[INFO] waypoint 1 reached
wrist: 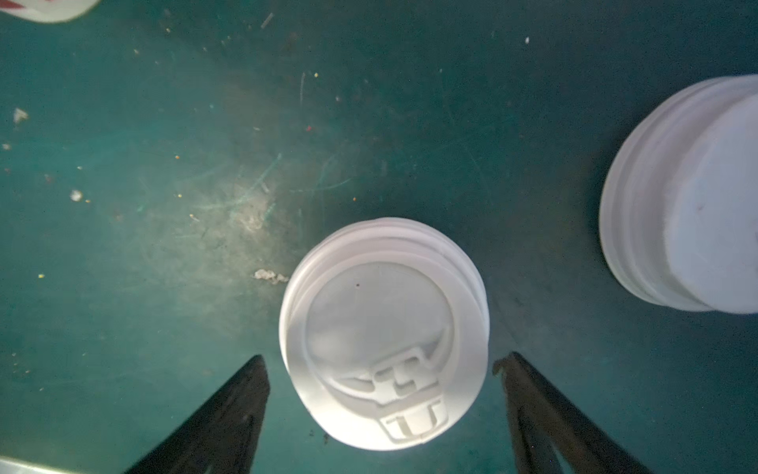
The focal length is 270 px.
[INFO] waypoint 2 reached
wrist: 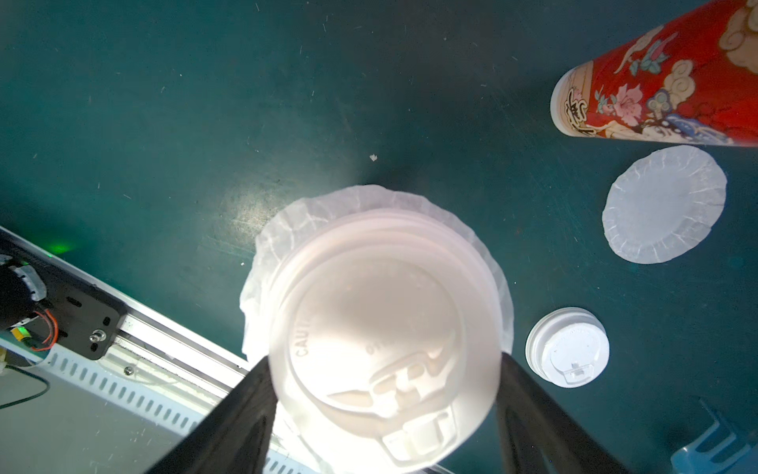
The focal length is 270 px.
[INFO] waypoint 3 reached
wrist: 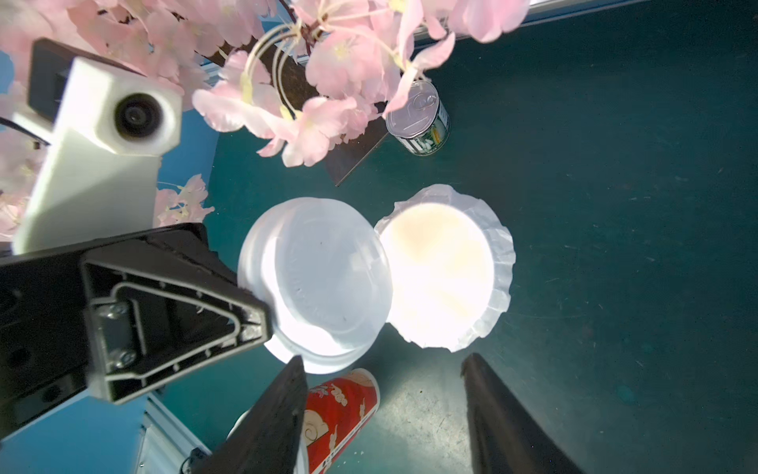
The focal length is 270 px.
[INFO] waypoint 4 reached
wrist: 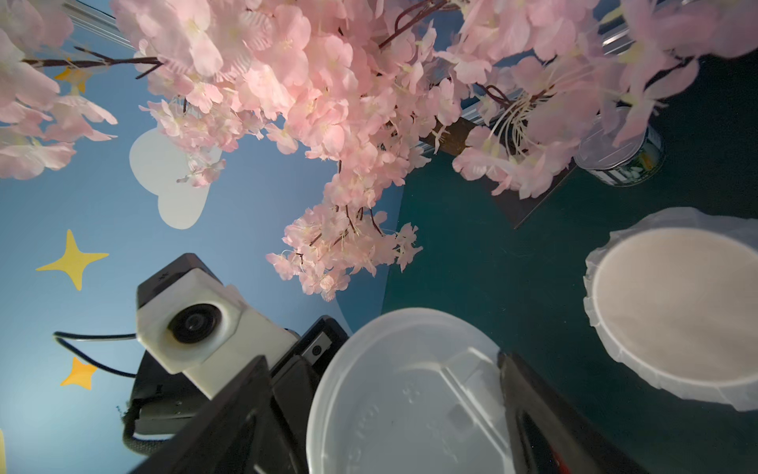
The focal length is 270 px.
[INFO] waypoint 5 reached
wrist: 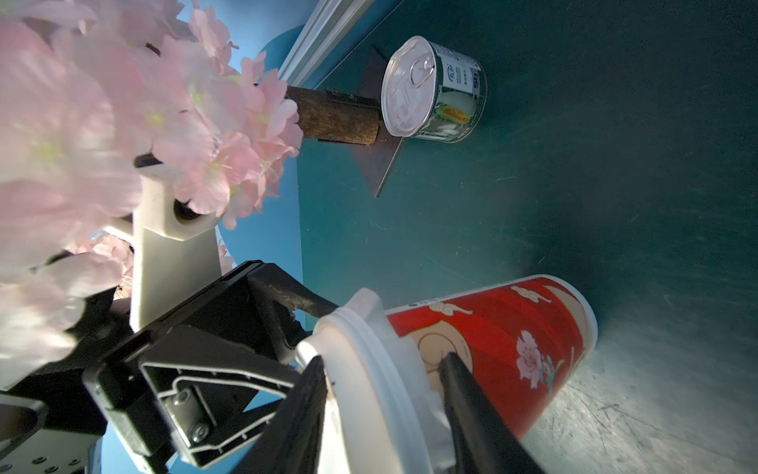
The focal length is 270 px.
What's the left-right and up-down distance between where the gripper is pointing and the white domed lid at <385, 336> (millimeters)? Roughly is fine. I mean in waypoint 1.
Right 2 millimetres, then up 10 millimetres.
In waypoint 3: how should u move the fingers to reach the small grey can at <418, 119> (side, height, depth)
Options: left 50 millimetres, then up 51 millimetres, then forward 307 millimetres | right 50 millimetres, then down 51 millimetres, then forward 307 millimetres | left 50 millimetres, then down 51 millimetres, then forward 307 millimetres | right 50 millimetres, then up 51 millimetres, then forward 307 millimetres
right 50 millimetres, then up 51 millimetres, then forward 307 millimetres
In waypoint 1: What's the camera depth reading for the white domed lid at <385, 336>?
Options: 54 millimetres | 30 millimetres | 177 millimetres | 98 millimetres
98 millimetres
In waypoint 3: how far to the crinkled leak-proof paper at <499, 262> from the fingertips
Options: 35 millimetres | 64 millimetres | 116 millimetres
116 millimetres
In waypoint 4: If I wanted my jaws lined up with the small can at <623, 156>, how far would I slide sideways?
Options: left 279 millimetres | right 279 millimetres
right 279 millimetres
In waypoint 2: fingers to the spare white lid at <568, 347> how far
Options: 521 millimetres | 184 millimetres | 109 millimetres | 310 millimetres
310 millimetres
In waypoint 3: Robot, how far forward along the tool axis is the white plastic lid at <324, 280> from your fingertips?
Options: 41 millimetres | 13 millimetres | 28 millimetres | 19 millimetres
41 millimetres
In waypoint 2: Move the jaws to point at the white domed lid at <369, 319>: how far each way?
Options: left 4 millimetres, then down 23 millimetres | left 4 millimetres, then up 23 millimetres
left 4 millimetres, then up 23 millimetres
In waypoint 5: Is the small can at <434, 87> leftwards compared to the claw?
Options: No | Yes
No
